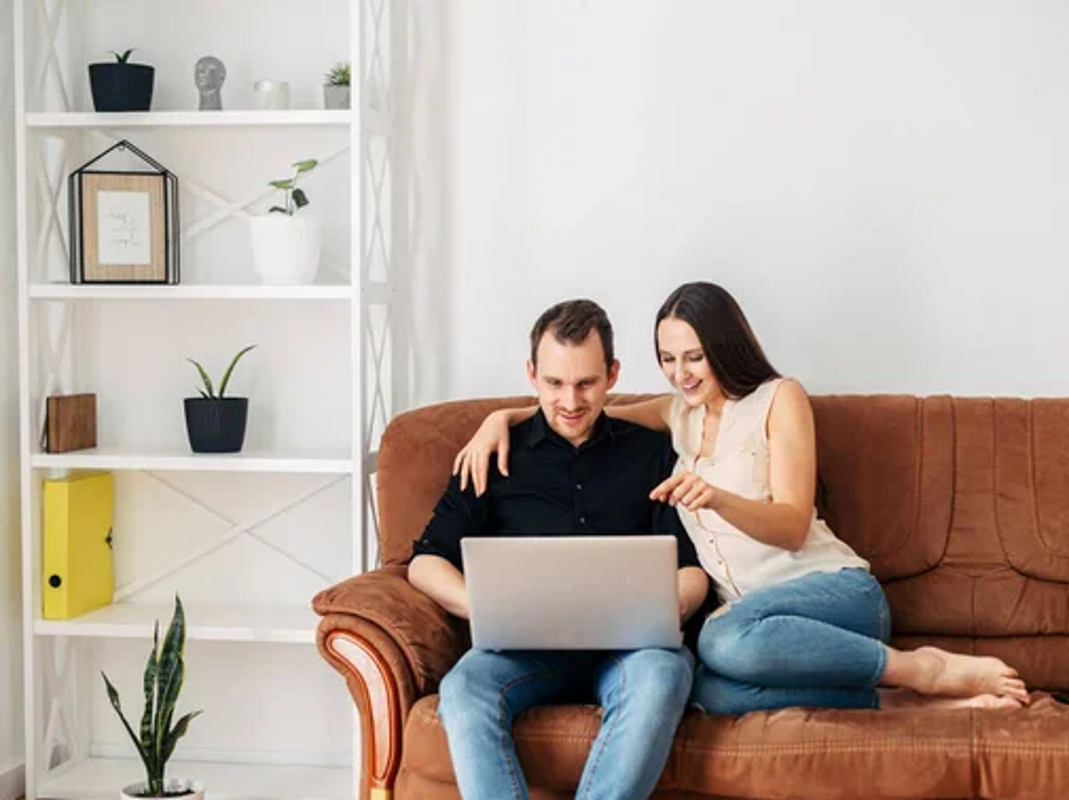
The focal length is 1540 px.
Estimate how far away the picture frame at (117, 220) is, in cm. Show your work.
Edges: (126, 139), (126, 285)
True size ≈ 34.8 cm
Size in the image = 285 - 139 = 146 px
Depth = focal length * true size / size in the image = 1540 * 34.8 / 146 = 367.1 cm
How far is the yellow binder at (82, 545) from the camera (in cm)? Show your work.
Edges: (78, 470), (78, 616)
True size ≈ 35.2 cm
Size in the image = 616 - 470 = 146 px
Depth = focal length * true size / size in the image = 1540 * 35.2 / 146 = 371.3 cm
